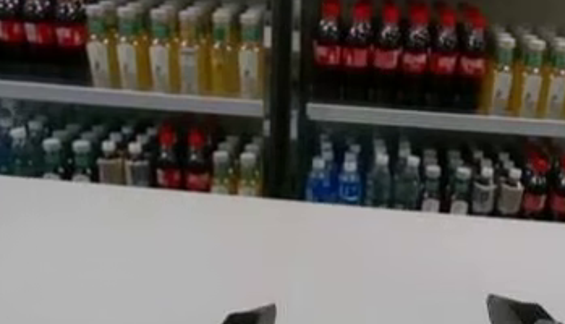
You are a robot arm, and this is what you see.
Where along the depth axis is pixel (63, 109), counting from the camera, in m? Digits only.
1.69
Where along the depth axis is pixel (38, 272), counting from the camera, in m? Digits only.
0.51
Where along the depth axis is pixel (303, 73), counting from the camera, in m? Digits only.
1.35
